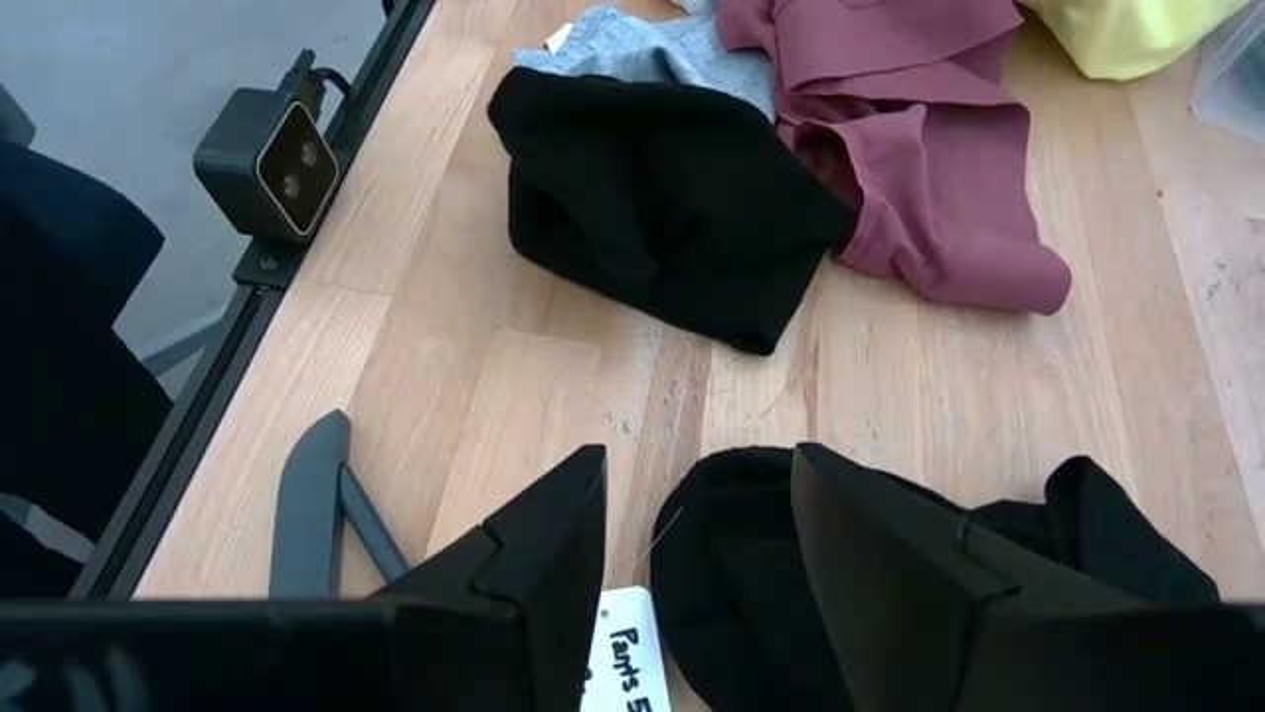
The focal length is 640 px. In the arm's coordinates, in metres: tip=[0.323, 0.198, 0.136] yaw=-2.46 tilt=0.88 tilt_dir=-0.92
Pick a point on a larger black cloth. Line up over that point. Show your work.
Larger black cloth: at (742, 574)
Spot straight below the gripper: (653, 590)
Error right in the image ≈ 0.028 m
Error up in the image ≈ 0.003 m
Image right, in the arm's axes = (cos(yaw), sin(yaw)) = (cos(-2.46), sin(-2.46)) = (-0.777, -0.630)
Image up, in the arm's axes = (-sin(yaw), cos(yaw)) = (0.630, -0.777)
Move = error right * image right + error up * image up = 0.028 * (-0.777, -0.630) + 0.003 * (0.630, -0.777) = (-0.020, -0.020) m
Target = tip + move = (0.323, 0.198) + (-0.020, -0.020) = (0.303, 0.178) m
Length of the move = sqrt((-0.020)^2 + (-0.020)^2) = 0.028 m
Lined up before the move (within 0.02 m)? 0.028 >= 0.02, so no
